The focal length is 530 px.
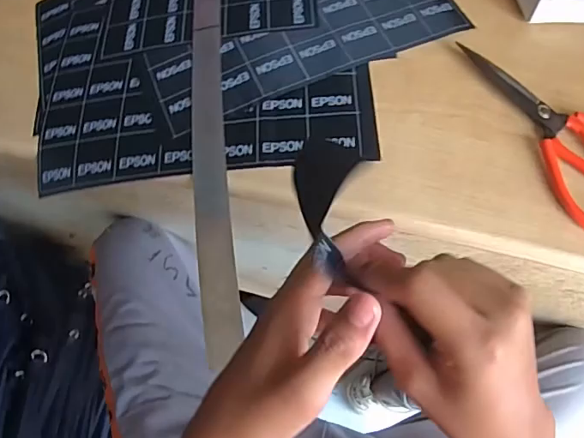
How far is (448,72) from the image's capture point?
0.425 metres

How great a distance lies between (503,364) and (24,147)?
432 mm

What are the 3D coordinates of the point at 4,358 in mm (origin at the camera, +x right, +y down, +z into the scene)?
(-462, 201, 720)

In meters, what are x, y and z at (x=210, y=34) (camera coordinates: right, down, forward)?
(-0.078, -0.168, 0.459)

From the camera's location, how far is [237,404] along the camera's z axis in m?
0.251

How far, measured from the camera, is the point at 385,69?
429 millimetres

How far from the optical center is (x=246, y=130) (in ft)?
1.374

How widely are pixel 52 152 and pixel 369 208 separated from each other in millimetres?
280

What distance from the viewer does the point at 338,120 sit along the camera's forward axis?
418 mm

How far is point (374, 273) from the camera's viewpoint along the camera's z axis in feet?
0.796

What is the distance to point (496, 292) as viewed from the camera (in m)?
0.236

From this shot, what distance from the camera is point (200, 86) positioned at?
438mm

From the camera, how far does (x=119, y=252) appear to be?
2.052ft

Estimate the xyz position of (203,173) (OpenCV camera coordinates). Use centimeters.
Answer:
(-6.9, -3.6, 40.4)
